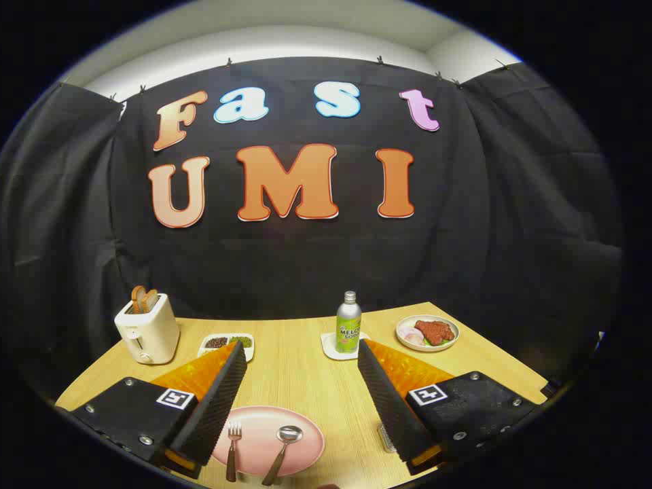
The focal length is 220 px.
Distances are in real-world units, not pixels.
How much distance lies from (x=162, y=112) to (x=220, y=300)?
1.00 metres

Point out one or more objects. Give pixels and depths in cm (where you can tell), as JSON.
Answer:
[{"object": "white coaster", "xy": [335, 349], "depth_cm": 51.7}, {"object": "wire cutlery holder", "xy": [385, 438]}, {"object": "worktop", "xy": [296, 360], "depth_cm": 47.5}]

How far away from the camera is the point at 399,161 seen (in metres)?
0.78

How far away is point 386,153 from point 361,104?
0.879ft

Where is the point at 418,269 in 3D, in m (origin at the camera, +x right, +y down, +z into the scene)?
(0.384, 0.116, 0.863)

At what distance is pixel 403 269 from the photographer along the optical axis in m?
0.85

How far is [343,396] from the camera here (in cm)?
34.5

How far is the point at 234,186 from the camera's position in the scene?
71.6cm

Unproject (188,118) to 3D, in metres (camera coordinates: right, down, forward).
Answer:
(-0.534, -0.606, 0.634)

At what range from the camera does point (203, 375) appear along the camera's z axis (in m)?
0.08

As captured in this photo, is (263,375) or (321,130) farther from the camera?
(321,130)

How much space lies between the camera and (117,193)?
0.64 metres

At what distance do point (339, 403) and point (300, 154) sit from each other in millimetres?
829

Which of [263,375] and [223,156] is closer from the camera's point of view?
[263,375]

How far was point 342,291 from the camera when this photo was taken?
831 mm

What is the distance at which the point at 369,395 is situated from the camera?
0.34 metres

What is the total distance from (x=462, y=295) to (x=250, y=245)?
3.248 ft

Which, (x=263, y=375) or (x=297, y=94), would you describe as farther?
(x=297, y=94)
